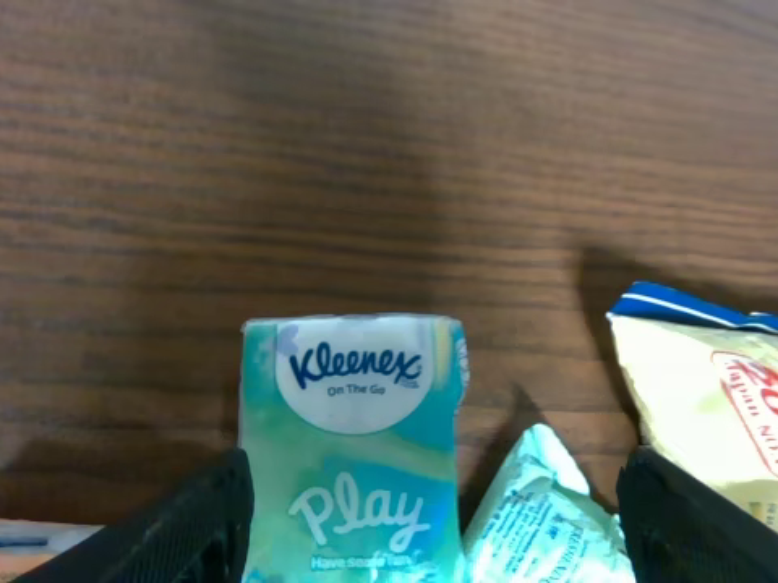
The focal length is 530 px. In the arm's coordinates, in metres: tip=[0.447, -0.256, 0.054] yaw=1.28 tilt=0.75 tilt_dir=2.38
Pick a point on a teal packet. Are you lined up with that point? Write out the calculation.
Teal packet: at (354, 379)
Spot straight below the gripper: (388, 464)
Error right in the image ≈ -0.006 m
Error up in the image ≈ 0.018 m
Image right, in the arm's axes = (cos(yaw), sin(yaw)) = (cos(1.28), sin(1.28)) = (0.287, 0.958)
Image up, in the arm's axes = (-sin(yaw), cos(yaw)) = (-0.958, 0.287)
Move = error right × image right + error up × image up = -0.006 × (0.287, 0.958) + 0.018 × (-0.958, 0.287) = (-0.019, -0.001) m
Goal = tip + move = (0.447, -0.256) + (-0.019, -0.001) = (0.428, -0.257) m
Length of the move = √((-0.019)² + (-0.001)²) = 0.019 m
Lined up (within 0.02 m)? 0.019 < 0.02, so yes
